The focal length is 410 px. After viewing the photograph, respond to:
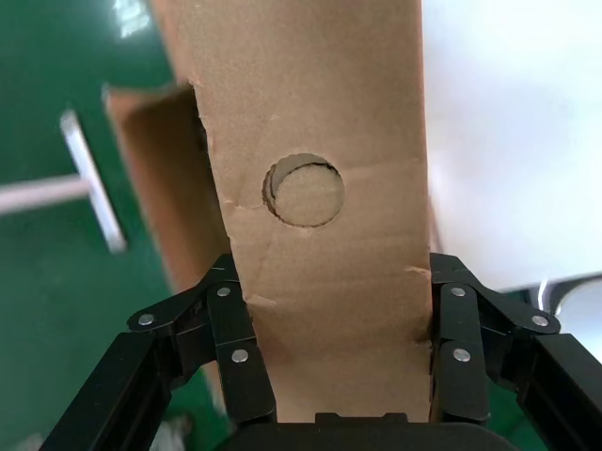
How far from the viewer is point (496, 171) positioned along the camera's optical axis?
1.803 ft

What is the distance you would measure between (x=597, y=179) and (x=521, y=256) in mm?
138

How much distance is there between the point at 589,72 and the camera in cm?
48.7

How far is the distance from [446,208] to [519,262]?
0.439ft

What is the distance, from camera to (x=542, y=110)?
512 mm

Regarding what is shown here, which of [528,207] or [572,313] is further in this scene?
[572,313]

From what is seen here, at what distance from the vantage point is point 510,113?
1.711 ft

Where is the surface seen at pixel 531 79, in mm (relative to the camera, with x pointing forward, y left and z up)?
(503, -287, 182)

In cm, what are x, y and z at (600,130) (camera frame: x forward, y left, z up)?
(50.5, -37.5, 12.0)

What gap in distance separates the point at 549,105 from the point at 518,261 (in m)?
0.22

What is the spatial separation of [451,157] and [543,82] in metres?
0.14

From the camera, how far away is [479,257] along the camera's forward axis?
595mm

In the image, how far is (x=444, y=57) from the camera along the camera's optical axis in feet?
1.70

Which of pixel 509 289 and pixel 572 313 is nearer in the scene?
pixel 509 289

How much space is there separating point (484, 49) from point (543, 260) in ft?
0.99

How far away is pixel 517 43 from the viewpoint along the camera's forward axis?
494 mm

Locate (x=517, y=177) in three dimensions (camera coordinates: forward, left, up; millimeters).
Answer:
(546, -292, 65)

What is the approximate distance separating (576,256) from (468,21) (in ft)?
1.15

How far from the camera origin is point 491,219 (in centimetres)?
57.2

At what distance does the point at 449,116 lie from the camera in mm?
539
